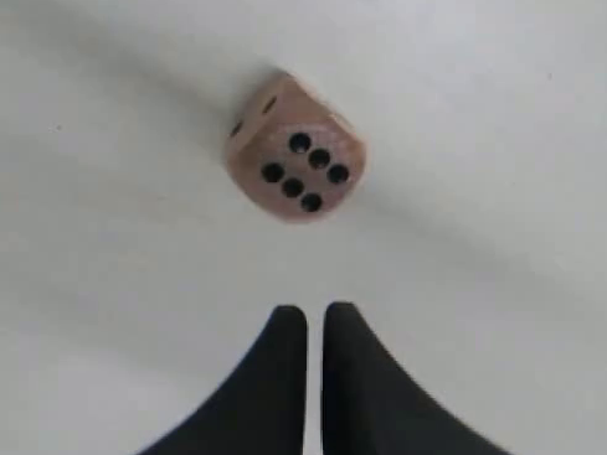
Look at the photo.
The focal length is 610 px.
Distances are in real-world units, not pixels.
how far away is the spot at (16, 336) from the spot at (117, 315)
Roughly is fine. 3 cm
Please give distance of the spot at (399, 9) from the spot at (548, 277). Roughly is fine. 11 cm
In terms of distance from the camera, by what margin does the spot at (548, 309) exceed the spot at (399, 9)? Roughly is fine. 6 cm
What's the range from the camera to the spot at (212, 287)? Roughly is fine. 19 cm
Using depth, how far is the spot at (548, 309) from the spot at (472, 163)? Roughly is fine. 7 cm
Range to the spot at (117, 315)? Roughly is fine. 19 cm
